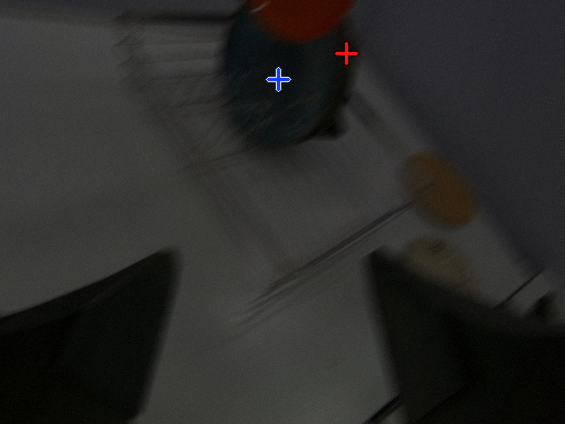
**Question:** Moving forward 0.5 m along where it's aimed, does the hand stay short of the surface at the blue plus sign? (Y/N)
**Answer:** N

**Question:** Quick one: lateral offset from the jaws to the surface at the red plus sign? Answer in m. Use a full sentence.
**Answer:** Seen from the wrist camera, the surface at the red plus sign is offset from the fingertips by 0.086 m to the right.

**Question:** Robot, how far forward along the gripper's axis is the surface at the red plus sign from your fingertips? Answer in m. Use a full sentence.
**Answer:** Counting only the direction the gripper points, the surface at the red plus sign is ahead of the jaw tips by 0.356 m.

